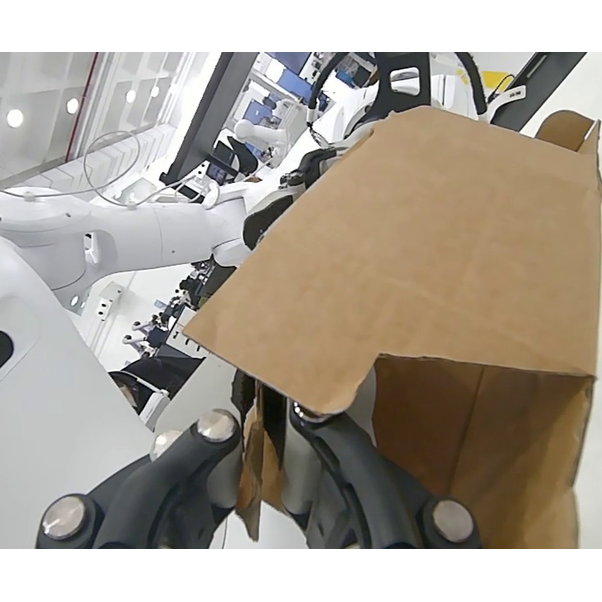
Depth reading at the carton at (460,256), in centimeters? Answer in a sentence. The carton at (460,256) is at a depth of 10.7 cm.
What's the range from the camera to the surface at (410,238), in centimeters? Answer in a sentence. From the look of it, the surface at (410,238) is 10.9 cm from the camera.
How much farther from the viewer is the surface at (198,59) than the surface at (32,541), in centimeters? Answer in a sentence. Taking the surface at (32,541) as the reference, the surface at (198,59) is farther away by 455.3 cm.
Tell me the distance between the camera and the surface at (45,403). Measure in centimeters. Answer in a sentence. The camera is separated from the surface at (45,403) by 29.3 cm.
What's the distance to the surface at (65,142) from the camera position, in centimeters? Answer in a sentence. The distance from the camera to the surface at (65,142) comes out to 500.3 cm.
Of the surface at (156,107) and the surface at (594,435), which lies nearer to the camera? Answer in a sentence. Of the surface at (156,107) and the surface at (594,435), the shallower in depth is the surface at (594,435).
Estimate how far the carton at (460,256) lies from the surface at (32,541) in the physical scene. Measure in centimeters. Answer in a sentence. The distance separating the surface at (32,541) and the carton at (460,256) is roughly 32.2 cm.
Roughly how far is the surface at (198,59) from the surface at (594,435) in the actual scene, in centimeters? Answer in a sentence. A straight line from the surface at (198,59) to the surface at (594,435) would be 565.8 cm long.
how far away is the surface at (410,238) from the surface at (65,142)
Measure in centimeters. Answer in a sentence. The surface at (410,238) lies at a distance from the surface at (65,142) of about 613.6 cm.
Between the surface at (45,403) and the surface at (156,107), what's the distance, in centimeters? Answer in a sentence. The segment joining the surface at (45,403) and the surface at (156,107) has a length of 564.8 cm.
